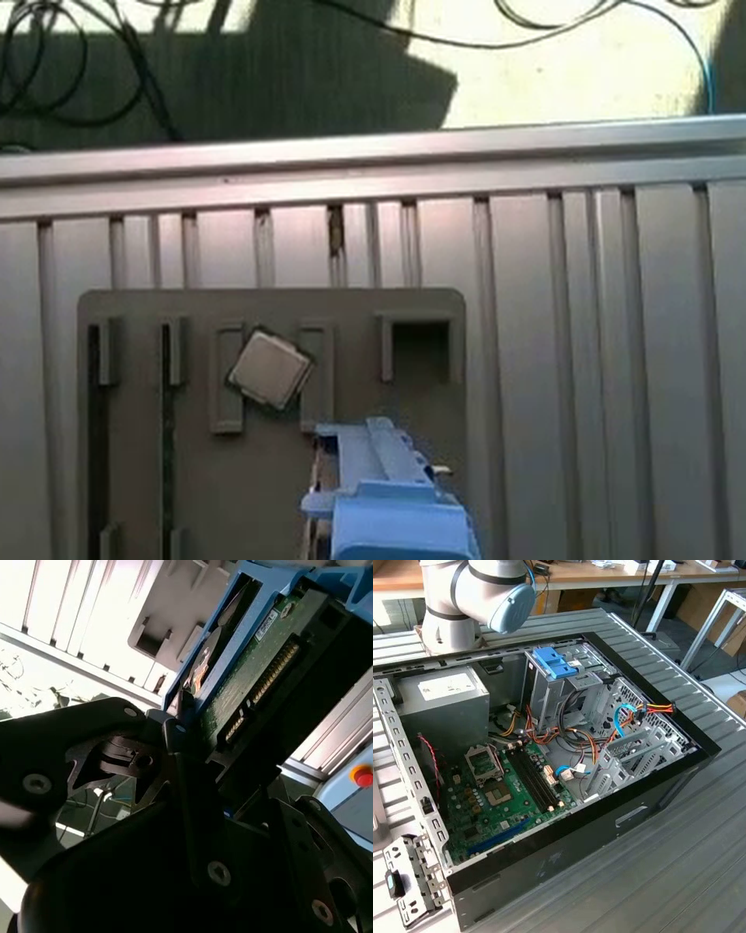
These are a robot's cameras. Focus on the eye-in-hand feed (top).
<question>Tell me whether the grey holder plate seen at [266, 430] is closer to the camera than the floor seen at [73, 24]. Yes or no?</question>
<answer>Yes.</answer>
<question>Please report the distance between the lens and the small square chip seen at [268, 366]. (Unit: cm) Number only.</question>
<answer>43.5</answer>
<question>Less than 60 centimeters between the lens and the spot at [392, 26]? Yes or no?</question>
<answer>No.</answer>
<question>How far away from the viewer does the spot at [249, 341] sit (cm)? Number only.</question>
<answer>43.6</answer>
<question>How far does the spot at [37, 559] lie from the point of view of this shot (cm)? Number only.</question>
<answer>44.4</answer>
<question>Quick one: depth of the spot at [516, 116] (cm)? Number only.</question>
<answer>133.8</answer>
